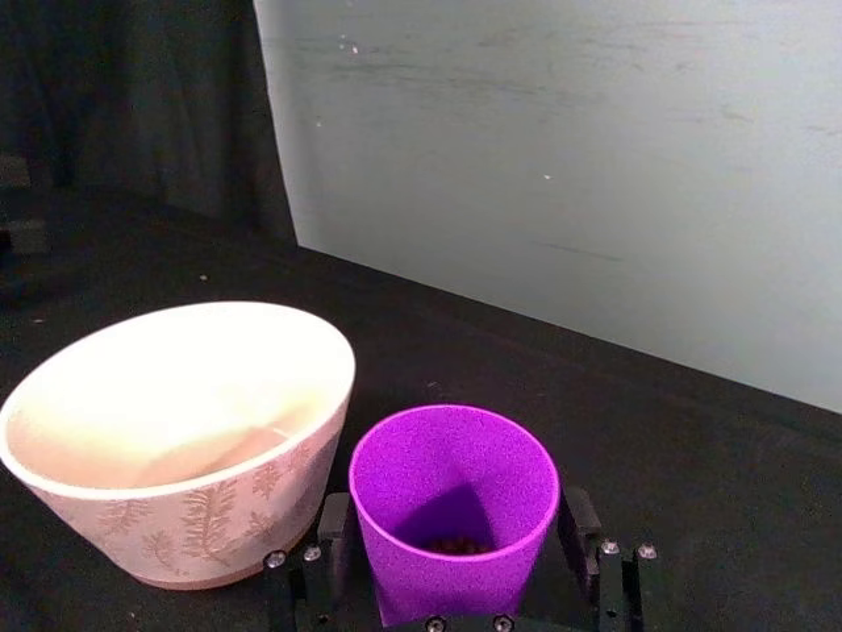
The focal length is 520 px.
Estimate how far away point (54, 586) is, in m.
0.216
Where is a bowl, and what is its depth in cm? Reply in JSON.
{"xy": [176, 435], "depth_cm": 26.9}
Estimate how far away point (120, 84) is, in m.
0.761
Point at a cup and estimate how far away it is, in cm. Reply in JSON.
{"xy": [440, 473], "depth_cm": 16.6}
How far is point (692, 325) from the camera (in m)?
0.645
